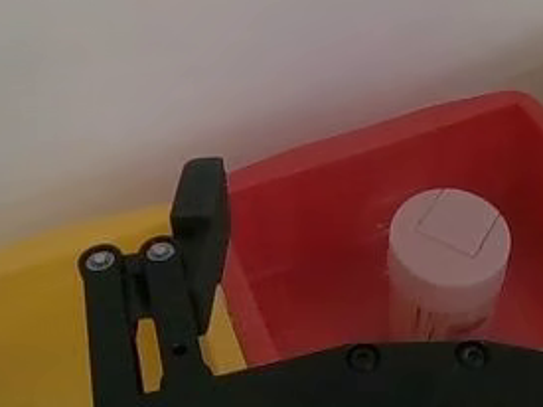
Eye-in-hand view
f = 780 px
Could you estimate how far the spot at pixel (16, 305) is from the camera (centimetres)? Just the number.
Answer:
36.8
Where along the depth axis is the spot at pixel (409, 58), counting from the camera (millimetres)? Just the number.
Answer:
420
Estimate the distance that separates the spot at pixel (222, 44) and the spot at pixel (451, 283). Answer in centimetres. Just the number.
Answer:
15.8
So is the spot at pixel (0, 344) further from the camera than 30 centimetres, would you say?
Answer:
Yes.
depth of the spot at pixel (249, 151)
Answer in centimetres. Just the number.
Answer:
43.0
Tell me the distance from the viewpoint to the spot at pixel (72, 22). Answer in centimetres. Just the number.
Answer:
34.2
